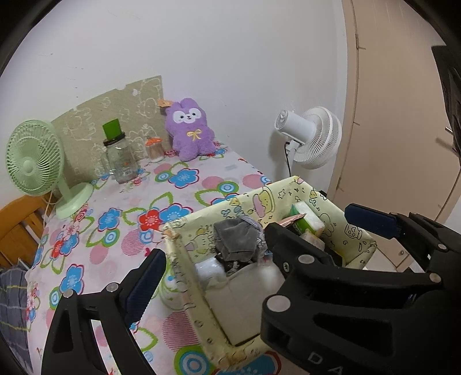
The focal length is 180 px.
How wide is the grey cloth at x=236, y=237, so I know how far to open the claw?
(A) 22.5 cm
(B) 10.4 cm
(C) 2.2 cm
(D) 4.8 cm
D
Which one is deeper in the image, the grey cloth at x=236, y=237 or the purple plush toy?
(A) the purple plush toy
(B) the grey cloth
A
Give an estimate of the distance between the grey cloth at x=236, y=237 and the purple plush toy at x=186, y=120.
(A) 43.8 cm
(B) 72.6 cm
A
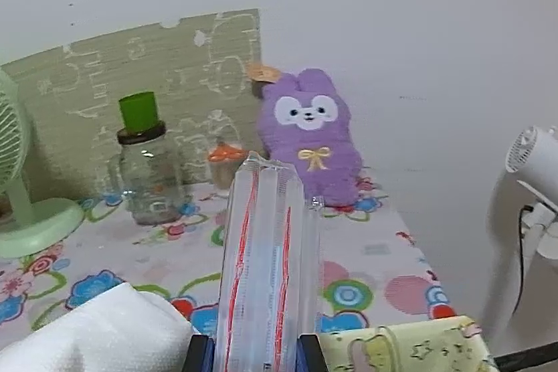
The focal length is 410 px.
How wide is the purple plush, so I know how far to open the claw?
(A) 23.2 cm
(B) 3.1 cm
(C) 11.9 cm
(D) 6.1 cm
C
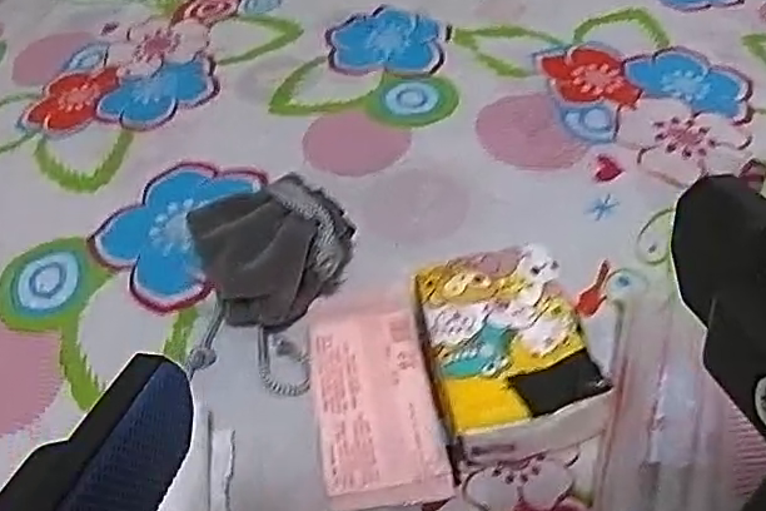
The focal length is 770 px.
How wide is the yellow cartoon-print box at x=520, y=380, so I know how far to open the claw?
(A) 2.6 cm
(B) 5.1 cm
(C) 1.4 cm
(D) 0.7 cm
B
